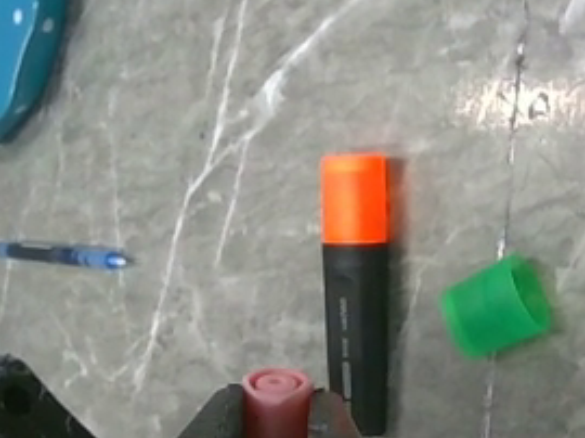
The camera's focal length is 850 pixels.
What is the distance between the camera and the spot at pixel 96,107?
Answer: 446 mm.
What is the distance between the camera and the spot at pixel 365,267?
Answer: 310 mm.
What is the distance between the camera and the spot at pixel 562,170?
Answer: 275 mm.
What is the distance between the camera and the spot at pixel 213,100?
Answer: 386 mm.
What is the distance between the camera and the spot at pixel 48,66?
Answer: 465 mm.
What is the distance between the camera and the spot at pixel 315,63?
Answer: 346 mm.
